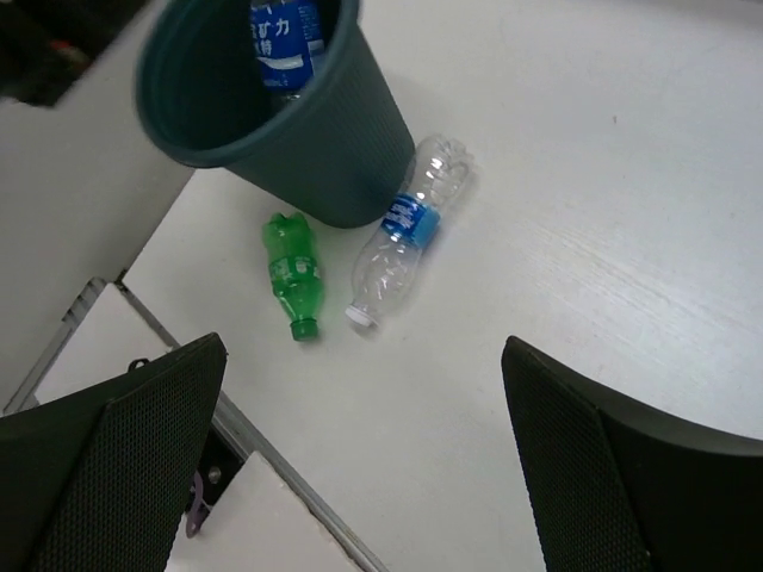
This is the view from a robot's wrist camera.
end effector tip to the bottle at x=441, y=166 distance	40.5 cm
